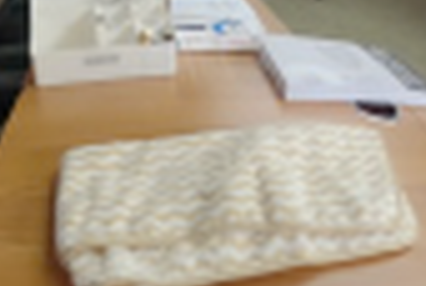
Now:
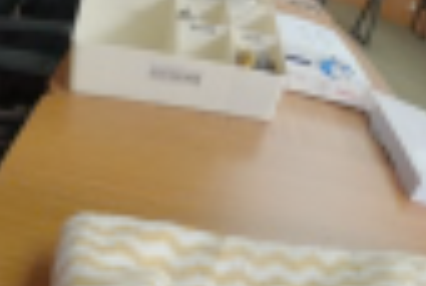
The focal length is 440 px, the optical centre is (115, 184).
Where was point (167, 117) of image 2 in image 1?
[102, 88]
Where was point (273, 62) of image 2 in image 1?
[168, 34]
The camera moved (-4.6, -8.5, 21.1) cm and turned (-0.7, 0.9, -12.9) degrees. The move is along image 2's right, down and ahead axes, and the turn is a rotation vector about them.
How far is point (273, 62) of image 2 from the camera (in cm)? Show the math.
In image 1: (168, 34)
Lens distortion: too large to triangulate
Estimated depth ≈ 43.1 cm
